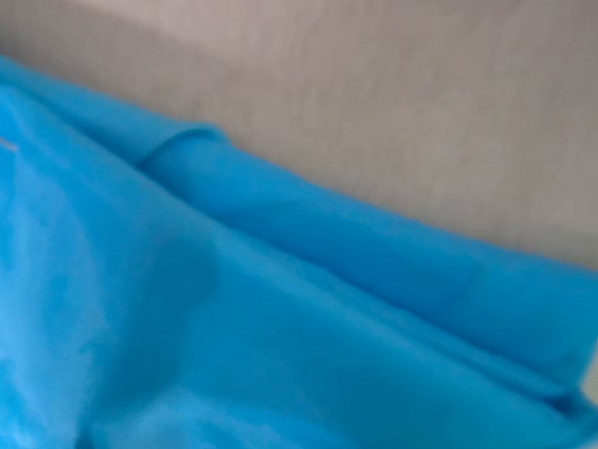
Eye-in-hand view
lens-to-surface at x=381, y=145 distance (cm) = 7.8
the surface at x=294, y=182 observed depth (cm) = 7.9
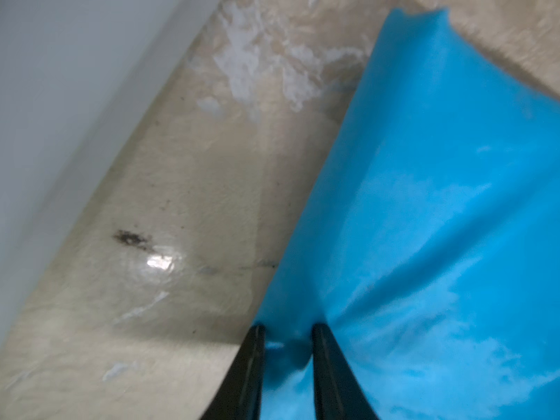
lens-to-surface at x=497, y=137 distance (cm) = 7.5
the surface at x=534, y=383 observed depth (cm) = 11.1
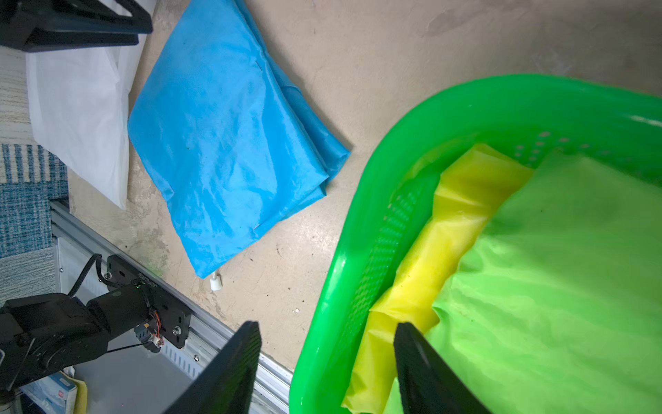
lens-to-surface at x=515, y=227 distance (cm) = 12.7
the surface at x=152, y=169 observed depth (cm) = 31.0
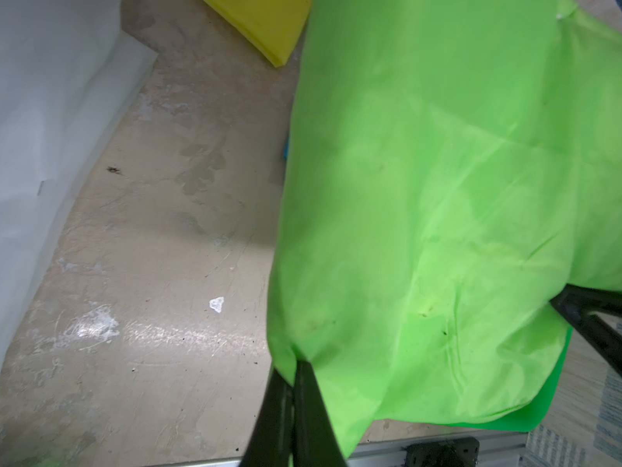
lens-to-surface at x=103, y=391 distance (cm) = 25.5
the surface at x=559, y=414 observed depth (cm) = 61.2
